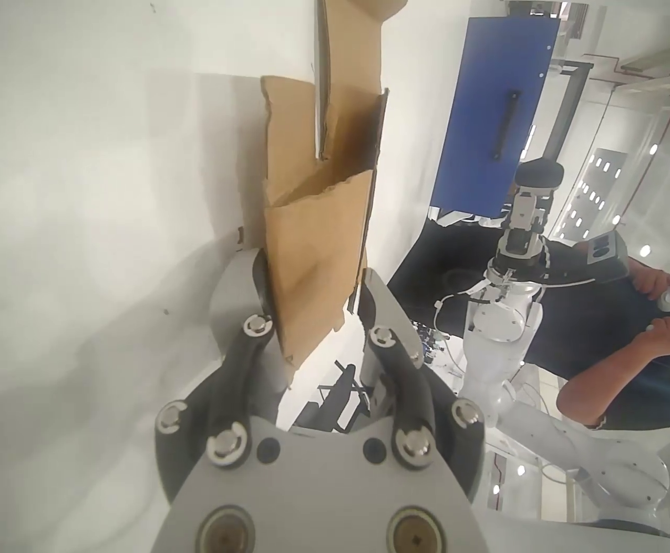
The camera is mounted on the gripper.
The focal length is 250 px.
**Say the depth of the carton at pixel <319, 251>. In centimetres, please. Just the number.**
12.1

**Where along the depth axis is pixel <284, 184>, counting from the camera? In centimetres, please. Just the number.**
11.6

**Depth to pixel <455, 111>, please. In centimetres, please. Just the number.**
55.2

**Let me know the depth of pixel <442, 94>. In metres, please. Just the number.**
0.370

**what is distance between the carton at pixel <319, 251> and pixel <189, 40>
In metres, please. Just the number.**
0.087

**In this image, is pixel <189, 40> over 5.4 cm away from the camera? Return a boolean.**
true

